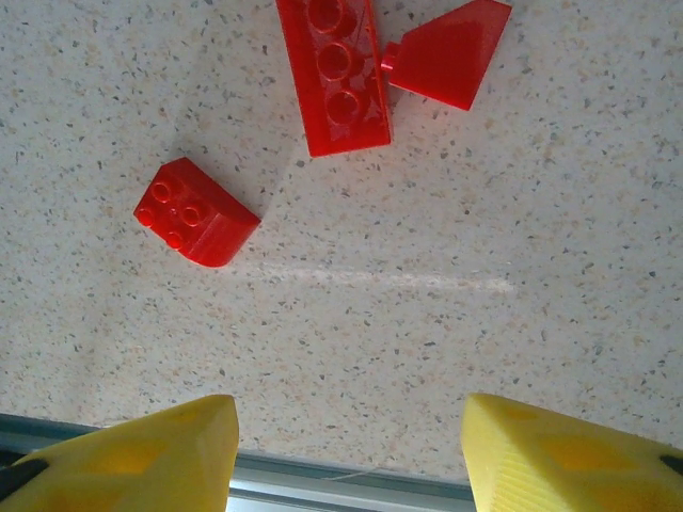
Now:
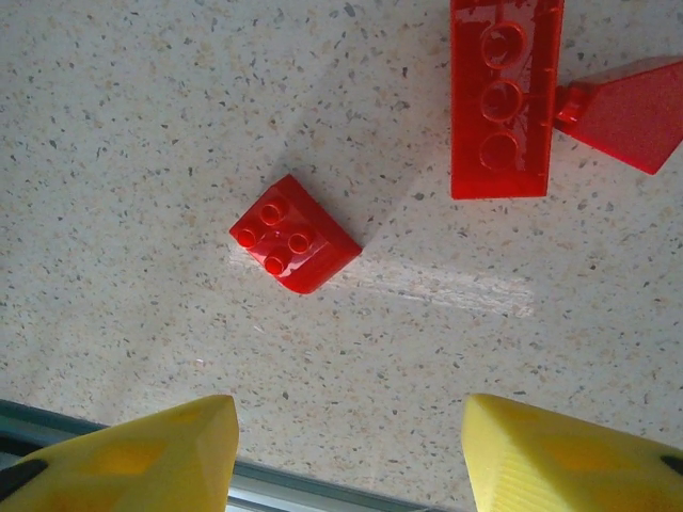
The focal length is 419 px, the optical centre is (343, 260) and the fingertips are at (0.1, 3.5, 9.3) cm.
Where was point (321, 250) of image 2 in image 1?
[215, 222]
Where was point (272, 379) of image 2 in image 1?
[207, 357]
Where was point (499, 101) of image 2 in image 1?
[333, 62]
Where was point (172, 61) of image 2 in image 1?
[65, 64]
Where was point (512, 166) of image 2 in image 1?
[356, 120]
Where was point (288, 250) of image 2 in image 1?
[184, 224]
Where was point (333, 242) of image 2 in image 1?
[227, 214]
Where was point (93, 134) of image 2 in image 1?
[9, 140]
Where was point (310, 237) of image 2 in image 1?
[201, 210]
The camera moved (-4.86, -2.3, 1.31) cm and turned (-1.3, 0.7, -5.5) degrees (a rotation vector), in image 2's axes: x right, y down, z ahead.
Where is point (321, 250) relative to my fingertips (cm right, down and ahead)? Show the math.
Same point in image 1: (215, 222)
Lens distortion: small
Corrected for the turn = (215, 222) rotated by (1.3, -0.7, 5.5) degrees = (214, 200)
Parallax in x = 214 - 321 = -107 px
Pixels from centre = 214 - 343 = -129 px
Depth = (focal length × move right - pixels from centre × move ahead) / parallax = (419 × (-4.86) - (-129) × 1.31) / (-107) = (-2036.34 - (-168.99)) / (-107) = -1867.35 / (-107) = 17.5 cm
Right of the camera = (x - centre x) × depth / focal length = (321 - 343) × 17.5 / 419 = -0.9 cm
Down from the camera = (y - centre y) × depth / focal length = (250 - 260) × 17.5 / 419 = -0.4 cm
Offset = (right, down, depth) - fingertips = (-0.9, -0.4, 17.5) - (0.1, 3.5, 9.3) = (-1.0, -3.9, 8.2) cm
Is that point where the fingertips would close? no
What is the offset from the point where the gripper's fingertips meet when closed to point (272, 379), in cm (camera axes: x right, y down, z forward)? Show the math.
Same point in image 1: (207, 357)
Lens distortion: small
Corrected for the turn = (207, 357) rotated by (1.3, -0.7, 5.5) degrees = (194, 334)
Parallax in x = 194 - 272 = -78 px
Pixels from centre = 194 - 343 = -149 px
Depth = (focal length × move right - pixels from centre × move ahead) / parallax = (419 × (-4.86) - (-149) × 1.31) / (-78) = (-2036.34 - (-195.19)) / (-78) = -1841.15 / (-78) = 23.6 cm
Right of the camera = (x - centre x) × depth / focal length = (272 - 343) × 23.6 / 419 = -4.0 cm
Down from the camera = (y - centre y) × depth / focal length = (379 - 260) × 23.6 / 419 = 6.7 cm
Offset = (right, down, depth) - fingertips = (-4.0, 6.7, 23.6) - (0.1, 3.5, 9.3) = (-4.1, 3.2, 14.3) cm
Is that point where the fingertips would close? no
